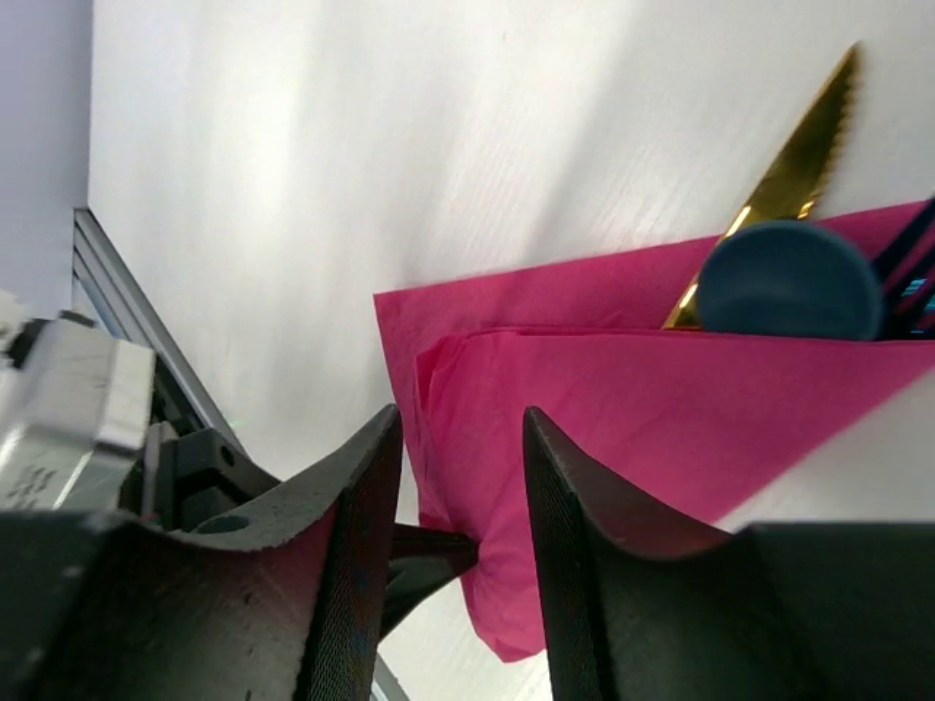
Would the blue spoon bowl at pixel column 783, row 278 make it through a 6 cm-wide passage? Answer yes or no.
yes
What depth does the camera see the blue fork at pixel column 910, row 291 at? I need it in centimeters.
About 13.2 cm.
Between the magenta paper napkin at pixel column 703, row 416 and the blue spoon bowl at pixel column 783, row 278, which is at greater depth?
Probably the magenta paper napkin.
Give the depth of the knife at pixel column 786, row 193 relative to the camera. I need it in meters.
Maybe 0.148 m.
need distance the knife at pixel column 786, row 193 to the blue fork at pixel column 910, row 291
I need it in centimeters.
3.7 cm
